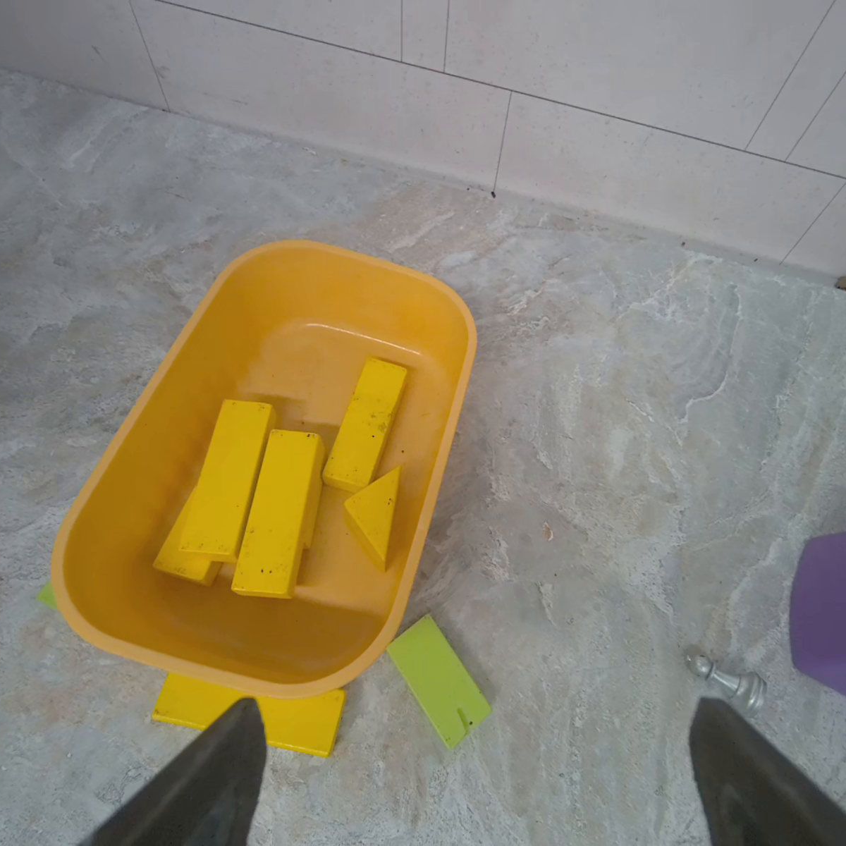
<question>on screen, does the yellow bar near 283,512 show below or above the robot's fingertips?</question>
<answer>Above.</answer>
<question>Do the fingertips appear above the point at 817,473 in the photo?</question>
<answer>No.</answer>
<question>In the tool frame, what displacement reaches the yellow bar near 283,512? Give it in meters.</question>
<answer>0.113 metres to the left, 0.065 metres down and 0.163 metres forward.</answer>
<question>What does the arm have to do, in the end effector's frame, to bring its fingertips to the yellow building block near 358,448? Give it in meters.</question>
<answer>0.081 metres to the left, 0.052 metres down and 0.214 metres forward.</answer>
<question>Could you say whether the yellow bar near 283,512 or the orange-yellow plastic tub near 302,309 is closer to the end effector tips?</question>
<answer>The yellow bar.</answer>
